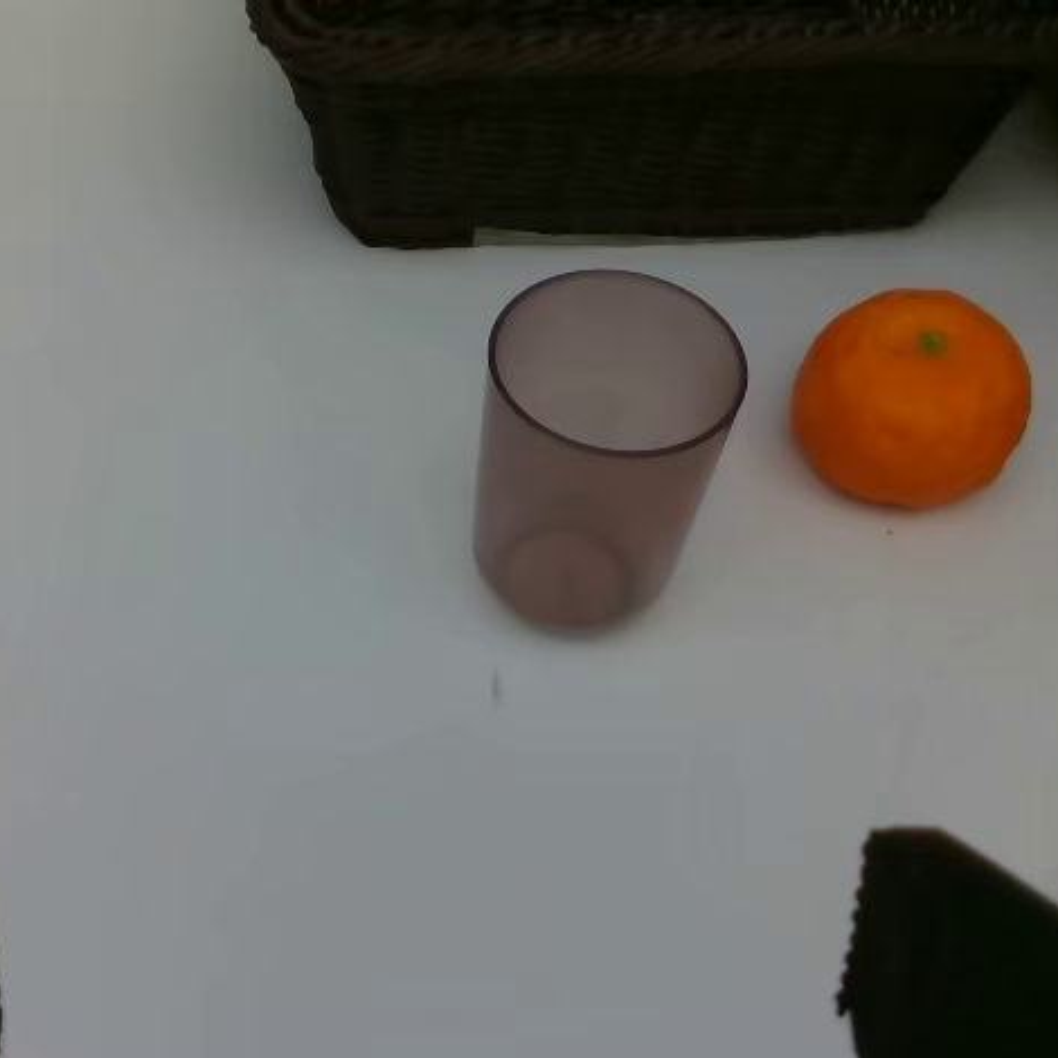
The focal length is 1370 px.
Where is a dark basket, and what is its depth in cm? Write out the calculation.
Position in the image: (642, 136)
Endpoints: (307, 124), (998, 124)
Apparent span = 998 - 307 = 691 px
Real span ≈ 24.0 cm
Depth = focal length · real span / apparent span = 1370 · 24.0 / 691 = 47.6 cm
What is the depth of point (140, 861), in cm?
38.9
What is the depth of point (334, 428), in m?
0.478
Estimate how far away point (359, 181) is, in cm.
49.7
